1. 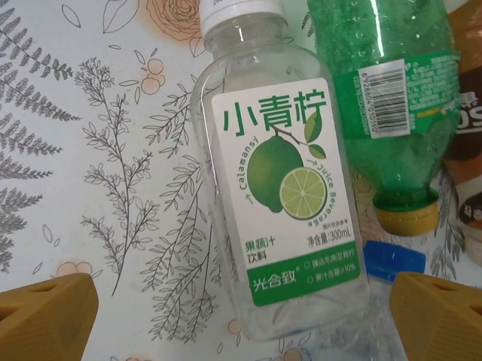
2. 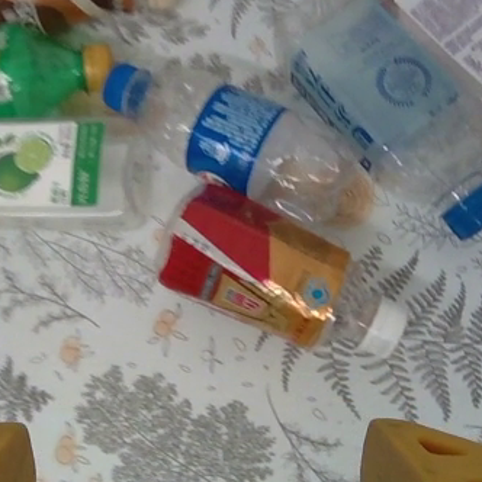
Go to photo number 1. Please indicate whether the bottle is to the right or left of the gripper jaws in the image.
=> right
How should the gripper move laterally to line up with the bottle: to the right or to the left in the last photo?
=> left
